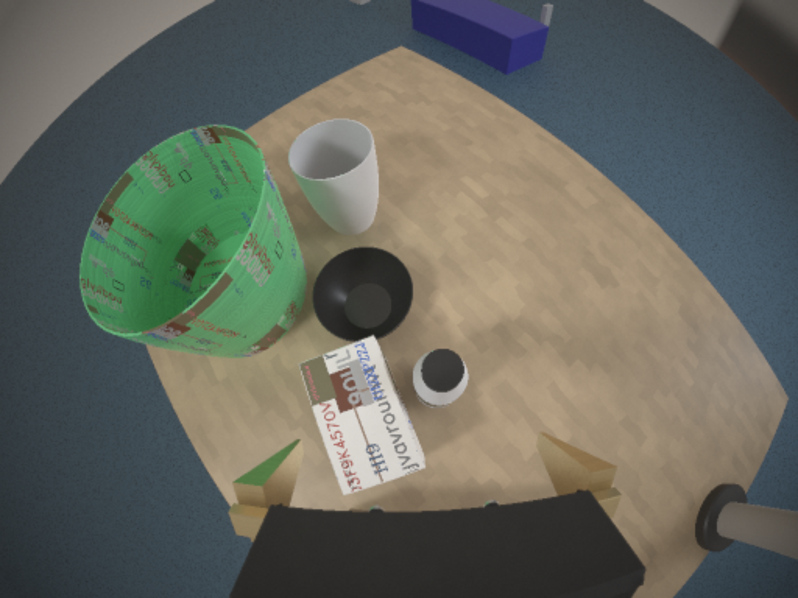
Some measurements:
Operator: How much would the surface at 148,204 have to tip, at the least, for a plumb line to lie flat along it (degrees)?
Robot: 6°
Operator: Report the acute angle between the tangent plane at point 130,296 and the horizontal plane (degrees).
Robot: 84°
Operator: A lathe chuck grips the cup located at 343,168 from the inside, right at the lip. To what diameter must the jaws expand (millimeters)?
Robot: 81 millimetres
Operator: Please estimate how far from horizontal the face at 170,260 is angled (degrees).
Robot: 82°
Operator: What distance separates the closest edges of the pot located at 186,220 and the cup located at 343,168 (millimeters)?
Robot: 20 millimetres
